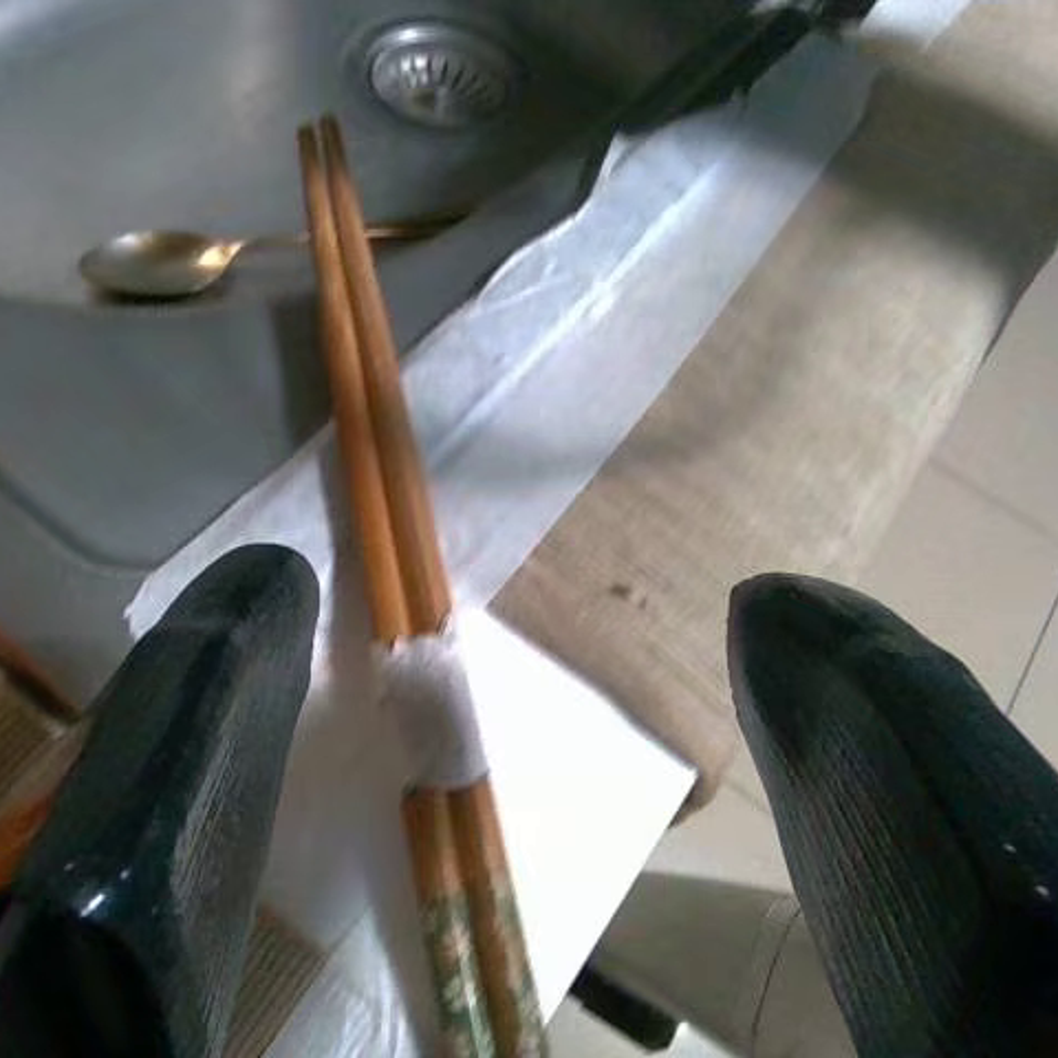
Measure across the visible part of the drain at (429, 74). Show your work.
True size ≈ 8.8 cm
Endpoints: (369, 74), (519, 74)
Apparent size = 519 - 369 = 150 px
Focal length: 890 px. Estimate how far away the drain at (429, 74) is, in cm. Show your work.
Distance from the camera = focal length · true size / apparent size = 890 · 8.8 / 150 = 52.2 cm
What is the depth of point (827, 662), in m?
0.08
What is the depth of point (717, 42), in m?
0.24
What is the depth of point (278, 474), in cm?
16.8
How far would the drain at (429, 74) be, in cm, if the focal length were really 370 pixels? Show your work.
Distance from the camera = focal length · true size / apparent size = 370 · 8.8 / 150 = 21.7 cm
